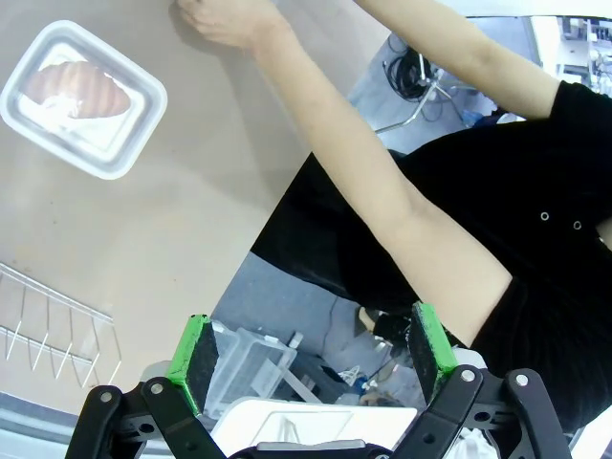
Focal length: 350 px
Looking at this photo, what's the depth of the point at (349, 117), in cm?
37.3 cm

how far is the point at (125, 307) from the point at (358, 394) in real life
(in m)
2.382 m

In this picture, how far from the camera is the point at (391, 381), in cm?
306.7 cm

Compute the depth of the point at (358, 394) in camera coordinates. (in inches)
97.3 in

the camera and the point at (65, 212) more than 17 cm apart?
yes

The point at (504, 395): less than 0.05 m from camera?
no

